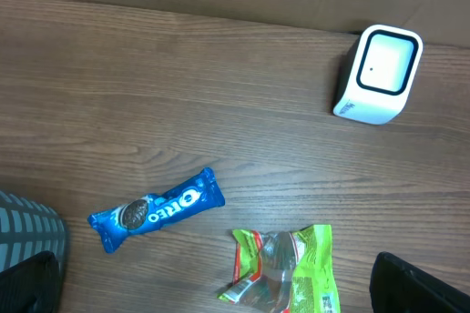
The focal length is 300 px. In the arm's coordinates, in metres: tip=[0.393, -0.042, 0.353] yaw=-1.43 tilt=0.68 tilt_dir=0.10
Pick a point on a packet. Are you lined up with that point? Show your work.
Packet: pixel (285, 286)
Going straight down, the gripper lands at: (202, 238)
Offset right in the picture ≈ 0.111 m
Offset up in the picture ≈ -0.058 m
Picture right, in the arm's axes = (cos(yaw), sin(yaw)) = (cos(-1.43), sin(-1.43)) = (0.140, -0.990)
Picture up, in the arm's axes = (-sin(yaw), cos(yaw)) = (0.990, 0.140)
Move = offset right · picture right + offset up · picture up = 0.111 · (0.140, -0.990) + (-0.058) · (0.990, 0.140) = (-0.042, -0.118) m
New position = tip + move = (0.393, -0.042) + (-0.042, -0.118) = (0.351, -0.160) m
Distance to move = √((-0.042)² + (-0.118)²) = 0.125 m
Lined up (within 0.02 m)? 0.125 ≥ 0.02, so no
